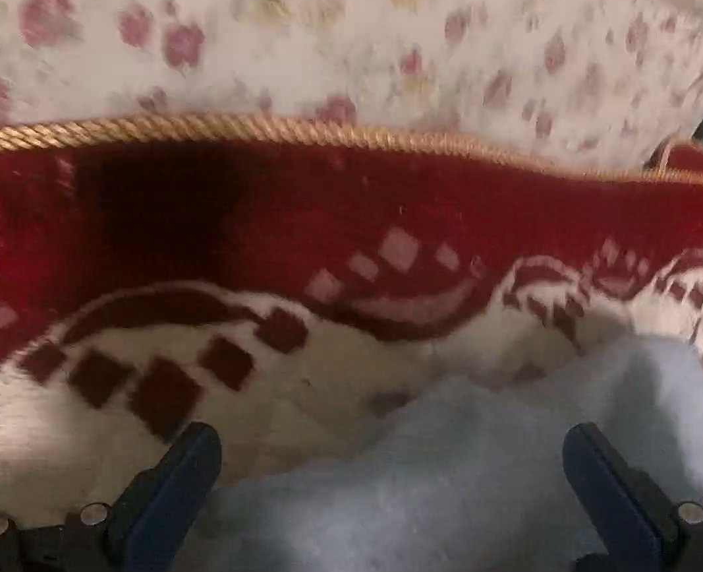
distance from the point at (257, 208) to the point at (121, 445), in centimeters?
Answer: around 13.0 cm
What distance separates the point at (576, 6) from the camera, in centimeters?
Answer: around 21.3 cm
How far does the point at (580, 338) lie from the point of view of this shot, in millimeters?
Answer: around 279 mm
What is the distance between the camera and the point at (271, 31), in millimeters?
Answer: around 158 mm
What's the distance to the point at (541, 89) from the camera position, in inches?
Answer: around 9.9 in
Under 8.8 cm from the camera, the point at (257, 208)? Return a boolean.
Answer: false
